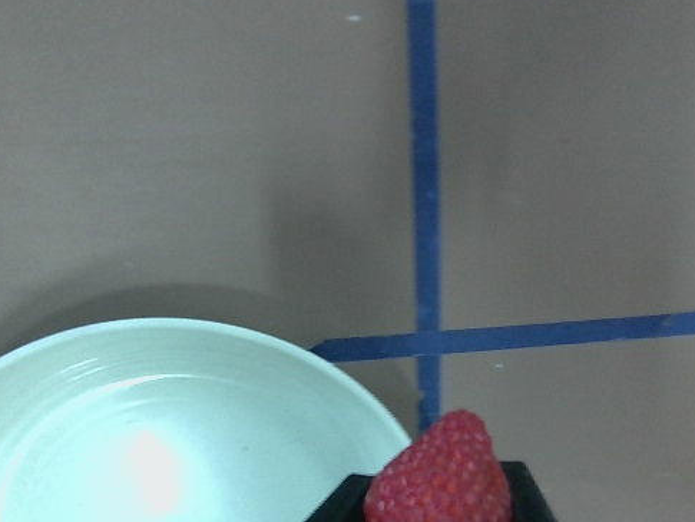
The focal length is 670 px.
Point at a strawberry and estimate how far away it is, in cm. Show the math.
Pixel: (437, 506)
Edges: (364, 506), (510, 506)
Apparent span = 510 - 364 = 146 px
Real span ≈ 3.0 cm
Depth = focal length * real span / apparent span = 670 * 3.0 / 146 = 13.8 cm
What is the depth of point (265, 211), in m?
0.231
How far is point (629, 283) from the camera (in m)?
0.264
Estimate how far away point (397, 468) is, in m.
0.142
